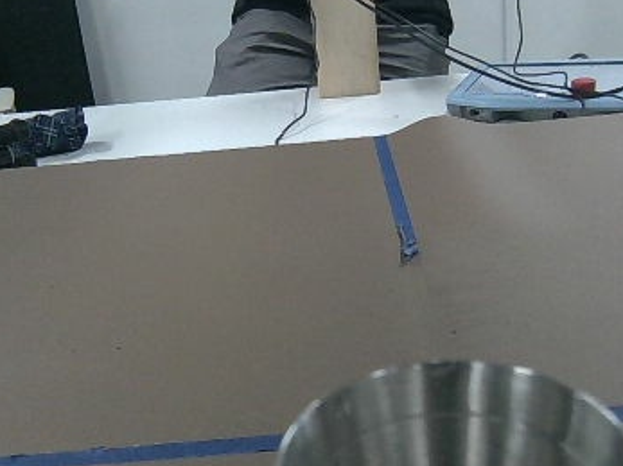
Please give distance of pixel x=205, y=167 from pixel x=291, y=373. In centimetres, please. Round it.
roughly 32 cm
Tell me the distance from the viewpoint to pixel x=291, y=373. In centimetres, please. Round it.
roughly 36 cm
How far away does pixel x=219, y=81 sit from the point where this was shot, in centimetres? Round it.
roughly 150 cm
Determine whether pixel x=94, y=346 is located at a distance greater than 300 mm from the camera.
yes
